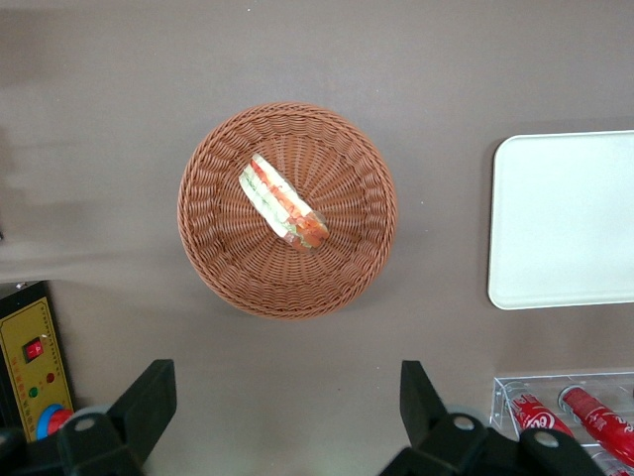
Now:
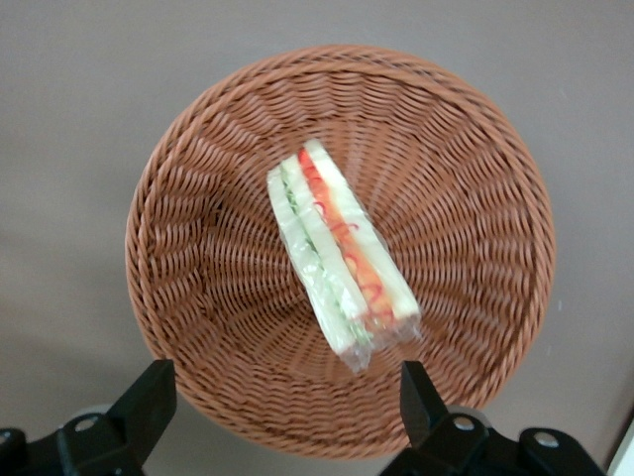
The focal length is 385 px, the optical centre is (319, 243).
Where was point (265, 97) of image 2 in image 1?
[225, 141]
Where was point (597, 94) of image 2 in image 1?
[395, 86]
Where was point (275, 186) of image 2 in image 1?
[243, 182]
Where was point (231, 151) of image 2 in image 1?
[217, 172]
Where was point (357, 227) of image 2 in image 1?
[281, 186]
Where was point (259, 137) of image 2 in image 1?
[229, 161]
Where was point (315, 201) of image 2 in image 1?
[261, 181]
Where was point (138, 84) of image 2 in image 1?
[161, 153]
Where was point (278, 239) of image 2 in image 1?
[255, 210]
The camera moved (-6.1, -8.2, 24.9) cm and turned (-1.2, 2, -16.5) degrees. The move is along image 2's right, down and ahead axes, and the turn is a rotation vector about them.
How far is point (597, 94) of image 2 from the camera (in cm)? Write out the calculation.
Match in image 1: (395, 86)
Lens distortion: small
Corrected for the turn = (395, 86) rotated by (1.2, -2, 16.5) degrees = (424, 104)
Disparity in x = 424 - 597 = -173 px
Pixels from centre = 424 - 319 = 105 px
Depth = (focal length * move right - pixels from centre * move ahead) / disparity = (385 * (-6.1) - 105 * 24.9) / (-173) = (-2348.5 - 2614.5) / (-173) = -4963 / (-173) = 28.7 cm
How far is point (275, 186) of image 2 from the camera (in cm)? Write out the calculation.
Match in image 1: (243, 182)
Lens distortion: small
Corrected for the turn = (243, 182) rotated by (1.2, -2, 16.5) degrees = (251, 152)
Disparity in y = 152 - 186 = -34 px
Pixels from centre = 152 - 243 = -91 px
Depth = (focal length * move down - pixels from centre * move ahead) / disparity = (385 * (-8.2) - (-91) * 24.9) / (-34) = (-3157 - (-2265.9)) / (-34) = -891.1 / (-34) = 26.2 cm
